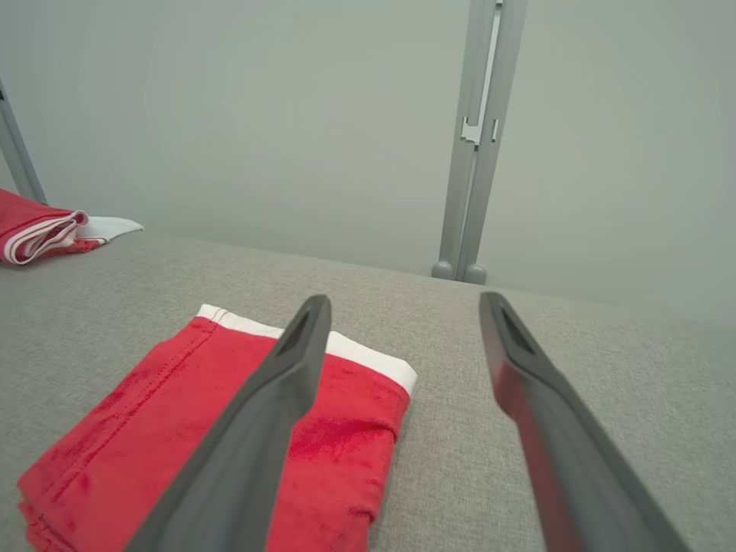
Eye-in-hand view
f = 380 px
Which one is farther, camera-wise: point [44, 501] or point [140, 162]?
Point [140, 162]
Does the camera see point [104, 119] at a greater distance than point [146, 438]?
Yep
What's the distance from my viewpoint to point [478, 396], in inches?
10.5 inches
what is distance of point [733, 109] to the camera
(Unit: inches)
19.2 inches
